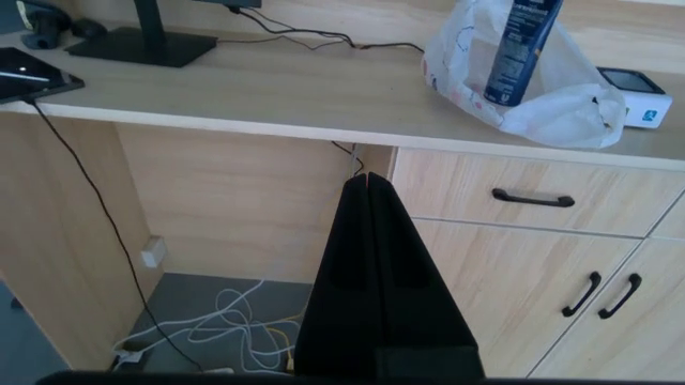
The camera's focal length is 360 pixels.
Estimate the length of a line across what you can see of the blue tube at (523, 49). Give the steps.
Actual size ≈ 6.1 cm
Endpoints: (500, 42), (539, 55)
Size in pixels = √((539 − 500)² + (55 − 42)²) = 41 px
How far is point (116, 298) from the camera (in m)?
1.110
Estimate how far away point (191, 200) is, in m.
1.170
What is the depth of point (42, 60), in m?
0.574
